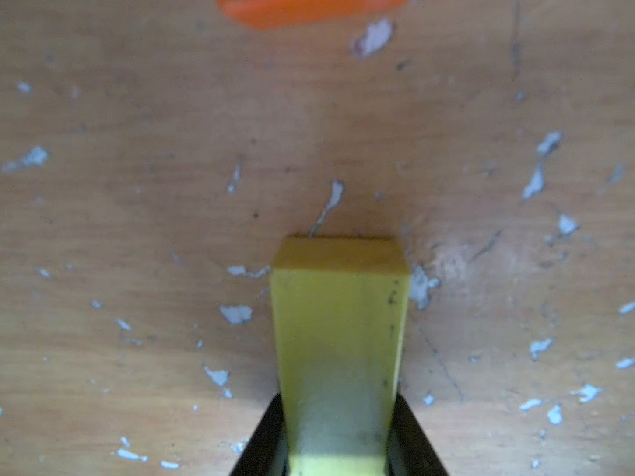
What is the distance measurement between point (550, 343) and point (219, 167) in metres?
0.097

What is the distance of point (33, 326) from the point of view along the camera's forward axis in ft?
0.290

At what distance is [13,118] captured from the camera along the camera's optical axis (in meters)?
0.064

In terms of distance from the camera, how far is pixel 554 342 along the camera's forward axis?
0.079 m

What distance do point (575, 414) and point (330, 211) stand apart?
0.103 metres

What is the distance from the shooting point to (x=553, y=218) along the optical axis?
64 millimetres

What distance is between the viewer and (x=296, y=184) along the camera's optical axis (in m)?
0.066

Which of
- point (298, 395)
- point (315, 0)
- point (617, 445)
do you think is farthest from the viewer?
point (617, 445)

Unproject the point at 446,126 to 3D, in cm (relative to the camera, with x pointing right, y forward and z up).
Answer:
(2.6, 5.8, 2.1)

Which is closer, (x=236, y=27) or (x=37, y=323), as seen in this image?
(x=236, y=27)

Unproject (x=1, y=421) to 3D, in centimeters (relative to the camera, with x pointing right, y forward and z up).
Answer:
(-11.1, 10.8, -6.0)

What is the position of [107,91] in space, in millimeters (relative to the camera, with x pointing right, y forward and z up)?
(-41, 61, 27)

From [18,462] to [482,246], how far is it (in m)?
0.182

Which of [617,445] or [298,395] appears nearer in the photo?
[298,395]

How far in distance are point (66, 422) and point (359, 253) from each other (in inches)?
4.74

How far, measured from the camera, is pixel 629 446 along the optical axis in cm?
9.5

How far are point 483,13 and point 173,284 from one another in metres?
0.087

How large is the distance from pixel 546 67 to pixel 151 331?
0.363 feet

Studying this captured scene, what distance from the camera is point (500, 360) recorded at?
0.272ft

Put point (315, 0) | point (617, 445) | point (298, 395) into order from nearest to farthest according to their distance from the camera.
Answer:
point (315, 0)
point (298, 395)
point (617, 445)

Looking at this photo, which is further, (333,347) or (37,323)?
(37,323)

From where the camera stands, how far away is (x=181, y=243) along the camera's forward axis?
74 mm

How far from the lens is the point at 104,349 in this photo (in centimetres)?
9.1
